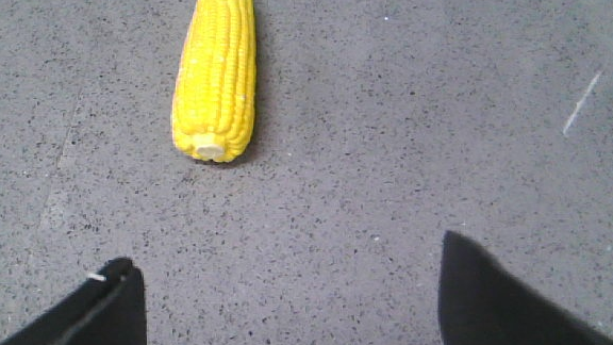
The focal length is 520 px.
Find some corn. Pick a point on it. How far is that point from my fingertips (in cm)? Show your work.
Where the fingertips would meet: pixel (298, 292), depth ~ 11.7 cm
Corn: pixel (214, 99), depth ~ 31.4 cm
Forward = object depth - fingertip depth = 31.4 - 11.7 = 19.7 cm
Right of the fingertips ~ -4.5 cm
Down from the fingertips ~ -6.1 cm
Total distance = sqrt(forward**2 + right**2 + down**2) = sqrt(19.7**2 + (-4.5)**2 + (-6.1)**2) = 21.1 cm
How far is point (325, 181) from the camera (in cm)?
33.0
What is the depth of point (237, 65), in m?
0.337
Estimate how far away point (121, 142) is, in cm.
34.9
